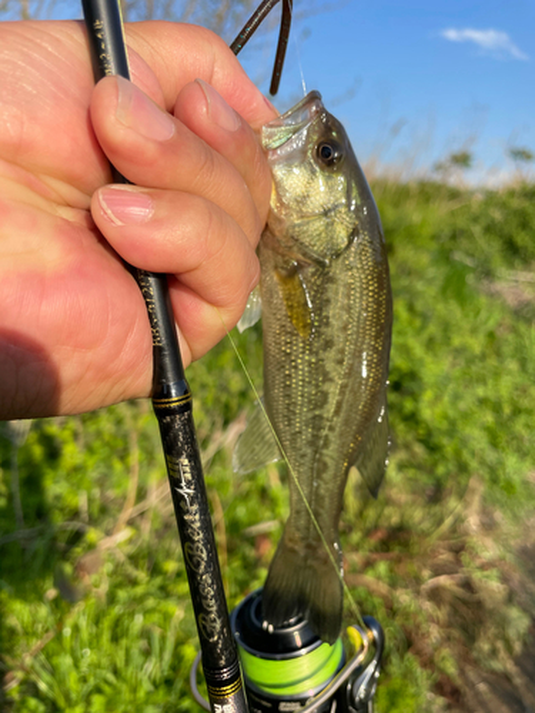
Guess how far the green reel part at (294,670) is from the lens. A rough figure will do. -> Looks like 287 mm.
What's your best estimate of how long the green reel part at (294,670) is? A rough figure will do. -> About 42 mm.
